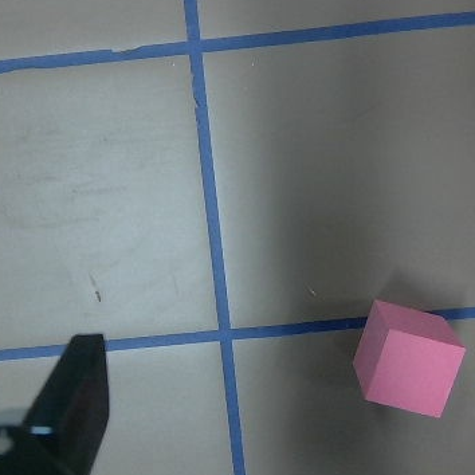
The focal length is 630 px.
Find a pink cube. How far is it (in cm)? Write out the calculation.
Pixel: (409, 352)
Endpoints: (360, 344), (455, 374)
Span in the image = √((455 − 360)² + (374 − 344)²) = 100 px
True span ≈ 7.5 cm
Distance = focal length × true span / span in the image = 630 × 7.5 / 100 = 47.2 cm
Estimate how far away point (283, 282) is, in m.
0.509
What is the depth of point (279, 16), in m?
0.468
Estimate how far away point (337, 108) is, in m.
0.481
